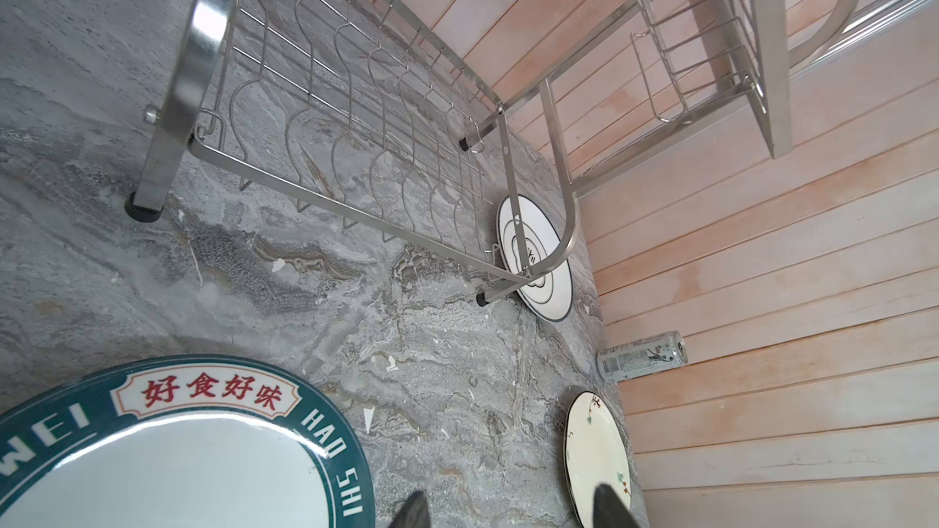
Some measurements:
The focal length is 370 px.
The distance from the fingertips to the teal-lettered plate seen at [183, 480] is 22 cm.
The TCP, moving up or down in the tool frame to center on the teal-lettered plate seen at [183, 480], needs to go 9 cm down.
